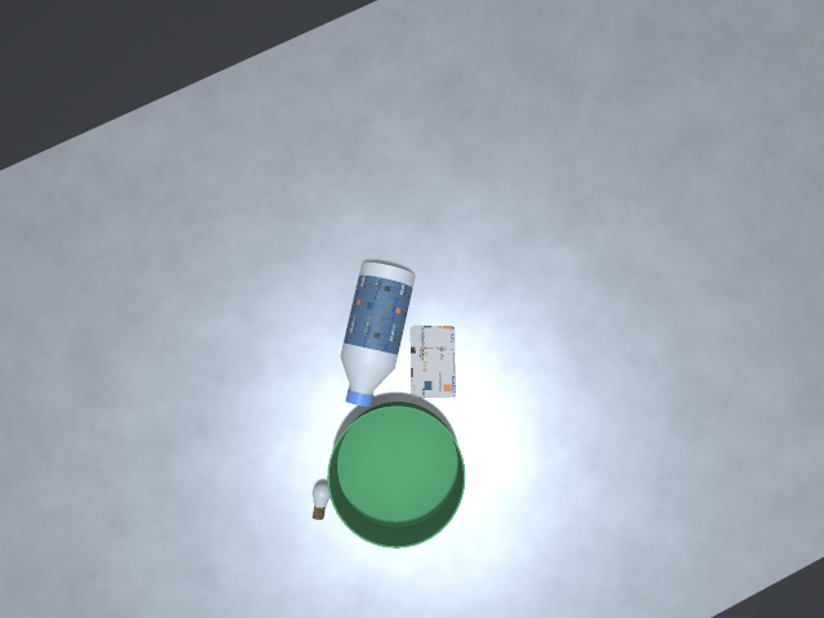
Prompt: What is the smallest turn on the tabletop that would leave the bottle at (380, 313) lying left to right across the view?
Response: About 78 deg

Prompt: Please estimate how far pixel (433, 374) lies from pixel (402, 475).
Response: About 12 cm

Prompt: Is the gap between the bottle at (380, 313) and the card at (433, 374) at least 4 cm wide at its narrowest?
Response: No

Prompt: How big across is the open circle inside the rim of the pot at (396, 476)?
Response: About 14 cm

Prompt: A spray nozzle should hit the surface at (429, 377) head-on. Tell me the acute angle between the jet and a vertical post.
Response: About 0 deg

